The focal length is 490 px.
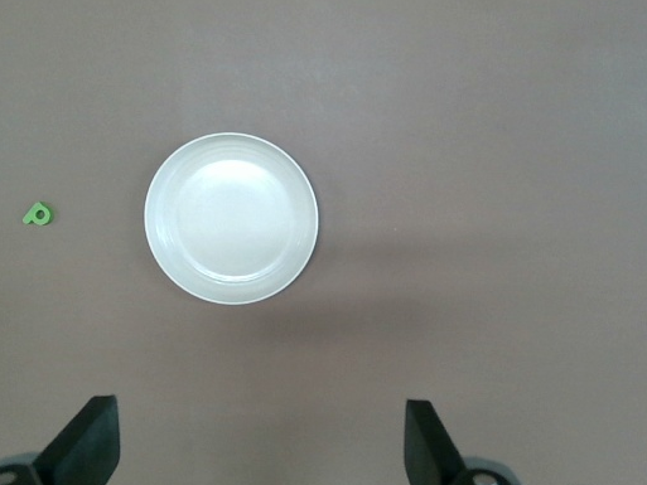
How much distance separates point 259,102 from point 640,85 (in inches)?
17.10

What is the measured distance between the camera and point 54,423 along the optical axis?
61.5cm

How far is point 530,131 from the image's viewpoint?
571mm

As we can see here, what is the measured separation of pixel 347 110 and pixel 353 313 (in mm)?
242

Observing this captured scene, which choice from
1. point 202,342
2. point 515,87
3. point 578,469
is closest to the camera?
point 515,87

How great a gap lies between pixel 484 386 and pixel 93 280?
50.2 cm

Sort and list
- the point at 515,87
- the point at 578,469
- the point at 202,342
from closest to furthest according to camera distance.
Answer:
the point at 515,87 < the point at 202,342 < the point at 578,469

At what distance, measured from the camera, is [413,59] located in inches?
21.74

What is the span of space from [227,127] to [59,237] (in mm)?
245

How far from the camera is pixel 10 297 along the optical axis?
1.920 ft

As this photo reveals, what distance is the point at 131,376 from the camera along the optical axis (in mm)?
607

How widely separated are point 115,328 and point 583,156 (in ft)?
1.961

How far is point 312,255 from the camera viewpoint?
0.588 m

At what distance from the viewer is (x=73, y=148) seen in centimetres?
55.6

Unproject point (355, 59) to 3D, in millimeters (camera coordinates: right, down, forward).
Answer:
(35, -207, 550)

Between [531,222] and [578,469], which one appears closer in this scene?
[531,222]

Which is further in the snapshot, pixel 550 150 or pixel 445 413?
pixel 445 413

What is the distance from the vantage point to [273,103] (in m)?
0.556

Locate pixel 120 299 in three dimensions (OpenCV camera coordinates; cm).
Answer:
(-25.0, 7.0, 58.9)

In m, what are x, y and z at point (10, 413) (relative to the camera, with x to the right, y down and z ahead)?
(-0.405, 0.223, 0.611)

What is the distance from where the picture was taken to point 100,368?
60.4 cm

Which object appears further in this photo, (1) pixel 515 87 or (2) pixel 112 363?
(2) pixel 112 363

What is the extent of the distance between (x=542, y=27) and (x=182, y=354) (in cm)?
57.2
